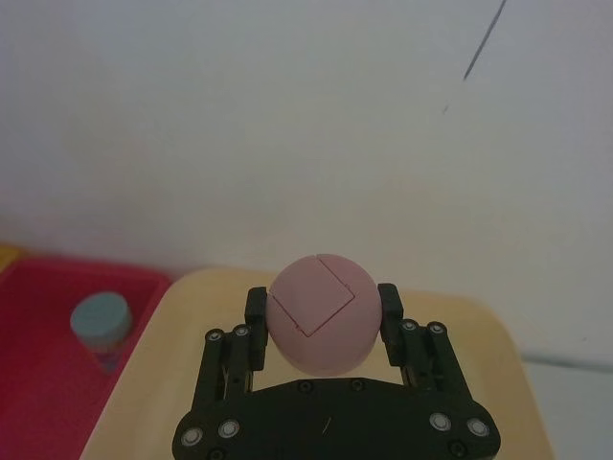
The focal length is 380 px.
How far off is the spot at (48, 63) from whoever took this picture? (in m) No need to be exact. 0.29
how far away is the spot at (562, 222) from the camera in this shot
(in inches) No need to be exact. 13
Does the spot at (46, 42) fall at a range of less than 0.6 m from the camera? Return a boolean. True
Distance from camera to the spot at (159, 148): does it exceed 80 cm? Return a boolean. False
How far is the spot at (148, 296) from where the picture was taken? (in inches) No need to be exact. 16
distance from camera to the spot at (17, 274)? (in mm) 404
